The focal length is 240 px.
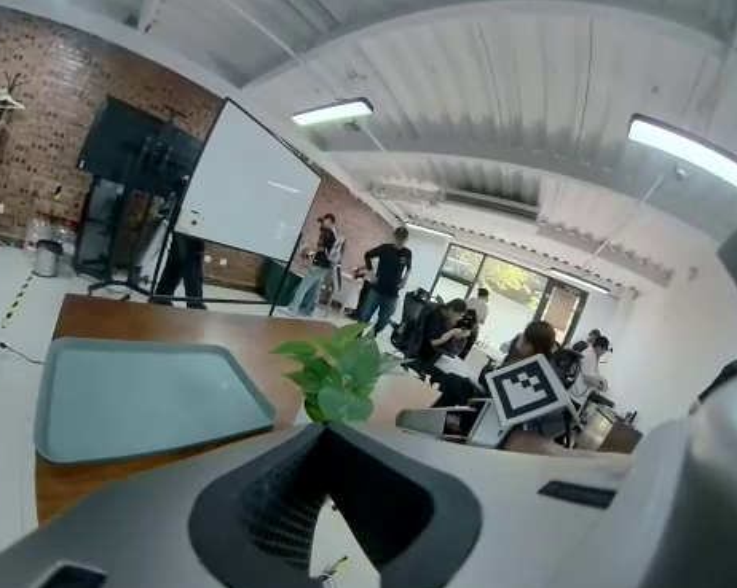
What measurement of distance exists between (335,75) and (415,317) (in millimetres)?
2976

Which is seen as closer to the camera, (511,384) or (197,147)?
(511,384)

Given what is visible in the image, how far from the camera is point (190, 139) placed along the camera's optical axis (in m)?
1.780

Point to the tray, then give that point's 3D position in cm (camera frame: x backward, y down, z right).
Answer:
(142, 397), at (-24.9, 15.8, -33.3)

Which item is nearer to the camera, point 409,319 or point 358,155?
point 409,319

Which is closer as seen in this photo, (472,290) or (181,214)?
(181,214)

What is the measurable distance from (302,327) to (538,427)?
0.840 metres

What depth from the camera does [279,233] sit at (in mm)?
2007

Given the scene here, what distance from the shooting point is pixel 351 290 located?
5403 millimetres

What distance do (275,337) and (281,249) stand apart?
5.147 ft

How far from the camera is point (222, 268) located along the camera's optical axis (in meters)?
3.148

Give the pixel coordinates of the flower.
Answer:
(335, 372)

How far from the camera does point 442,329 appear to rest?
2.617 metres

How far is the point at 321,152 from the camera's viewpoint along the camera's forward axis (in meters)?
3.904

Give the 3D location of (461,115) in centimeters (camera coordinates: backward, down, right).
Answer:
(-228.5, -194.4, 107.7)

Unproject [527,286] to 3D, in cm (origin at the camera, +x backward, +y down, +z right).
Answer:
(-500.1, -18.7, 351.9)

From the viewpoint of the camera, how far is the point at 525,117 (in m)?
1.928

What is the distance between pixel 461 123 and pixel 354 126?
124.4 centimetres

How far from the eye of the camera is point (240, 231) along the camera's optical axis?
5.323ft
